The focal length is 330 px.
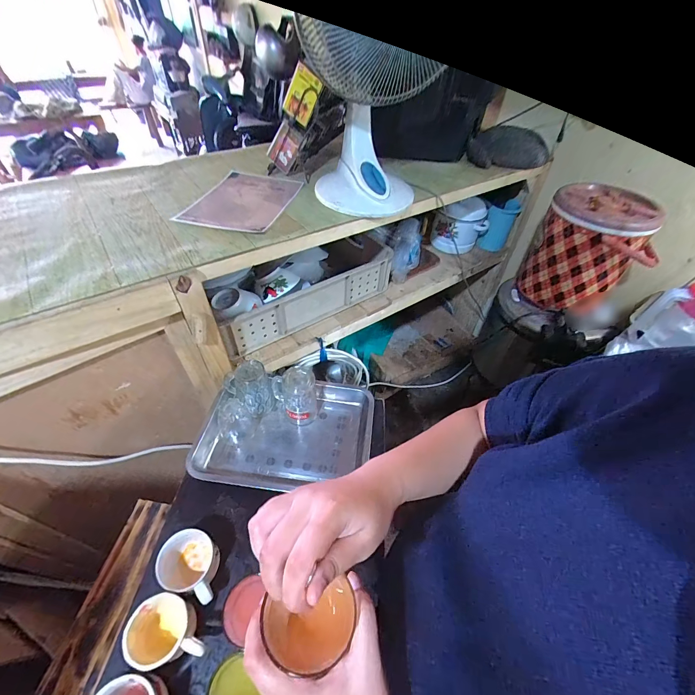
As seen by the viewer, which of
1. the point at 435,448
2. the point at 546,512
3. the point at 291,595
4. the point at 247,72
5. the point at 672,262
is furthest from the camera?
the point at 247,72

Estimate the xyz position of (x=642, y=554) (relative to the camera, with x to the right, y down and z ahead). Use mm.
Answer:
(157, 110, 174)

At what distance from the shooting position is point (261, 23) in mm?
1719

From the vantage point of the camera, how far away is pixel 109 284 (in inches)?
22.14

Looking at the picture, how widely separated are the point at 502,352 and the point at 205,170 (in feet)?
3.438

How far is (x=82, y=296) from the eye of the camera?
54.1 cm

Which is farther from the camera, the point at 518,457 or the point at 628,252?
the point at 628,252

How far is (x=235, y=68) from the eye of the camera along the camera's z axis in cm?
218.6

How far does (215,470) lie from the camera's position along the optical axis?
0.646 meters

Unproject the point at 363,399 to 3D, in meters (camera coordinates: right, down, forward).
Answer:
(0.036, 0.118, 0.745)

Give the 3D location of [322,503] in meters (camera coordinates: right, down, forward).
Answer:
(-0.018, 0.113, 0.236)

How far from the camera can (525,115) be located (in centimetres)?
113.8

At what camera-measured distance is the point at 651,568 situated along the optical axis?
16.8cm

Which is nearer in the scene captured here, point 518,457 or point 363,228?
point 518,457

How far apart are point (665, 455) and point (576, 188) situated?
42.70 inches

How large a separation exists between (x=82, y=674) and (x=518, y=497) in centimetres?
75.7

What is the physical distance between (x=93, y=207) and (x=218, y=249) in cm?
33.8

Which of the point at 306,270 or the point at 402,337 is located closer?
the point at 306,270

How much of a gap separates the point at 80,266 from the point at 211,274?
220 millimetres

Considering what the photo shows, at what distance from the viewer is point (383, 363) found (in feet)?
4.882

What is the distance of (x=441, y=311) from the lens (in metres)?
1.698

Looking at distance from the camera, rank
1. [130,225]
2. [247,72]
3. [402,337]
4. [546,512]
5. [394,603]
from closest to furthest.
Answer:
[546,512], [394,603], [130,225], [402,337], [247,72]

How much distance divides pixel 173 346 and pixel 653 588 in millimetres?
767
